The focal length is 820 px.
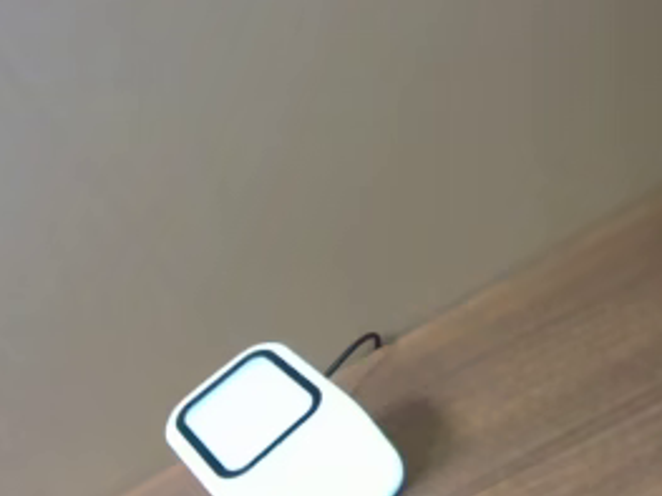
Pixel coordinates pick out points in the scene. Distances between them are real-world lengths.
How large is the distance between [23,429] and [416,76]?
0.424 m

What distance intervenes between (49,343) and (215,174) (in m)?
0.192

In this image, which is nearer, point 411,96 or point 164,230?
point 411,96

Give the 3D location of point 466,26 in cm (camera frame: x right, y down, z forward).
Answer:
(9.5, -15.3, 56.2)

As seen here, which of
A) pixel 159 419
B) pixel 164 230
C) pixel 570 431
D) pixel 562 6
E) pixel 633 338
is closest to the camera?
pixel 570 431

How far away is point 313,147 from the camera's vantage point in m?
0.604

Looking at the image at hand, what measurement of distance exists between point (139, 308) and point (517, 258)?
0.292 m

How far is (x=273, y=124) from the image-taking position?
0.601 m

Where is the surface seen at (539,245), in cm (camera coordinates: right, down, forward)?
(16.3, -0.2, 61.8)

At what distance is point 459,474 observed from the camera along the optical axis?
1.450 ft

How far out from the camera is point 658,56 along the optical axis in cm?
55.8

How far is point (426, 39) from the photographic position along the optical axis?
56.8cm

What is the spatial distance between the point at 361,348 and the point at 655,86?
0.996 ft

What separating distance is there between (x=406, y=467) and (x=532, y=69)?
0.948ft

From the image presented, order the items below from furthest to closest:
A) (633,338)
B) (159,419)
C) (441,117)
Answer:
(159,419) → (441,117) → (633,338)

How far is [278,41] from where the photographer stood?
578 millimetres

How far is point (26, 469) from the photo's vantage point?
2.387 ft

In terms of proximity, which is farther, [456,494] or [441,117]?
[441,117]

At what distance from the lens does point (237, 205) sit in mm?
626

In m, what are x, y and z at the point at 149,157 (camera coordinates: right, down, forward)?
(-0.122, -0.064, 0.617)

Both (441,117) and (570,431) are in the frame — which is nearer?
(570,431)

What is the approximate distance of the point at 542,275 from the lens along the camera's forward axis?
584 millimetres

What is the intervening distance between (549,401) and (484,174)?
21.0 cm
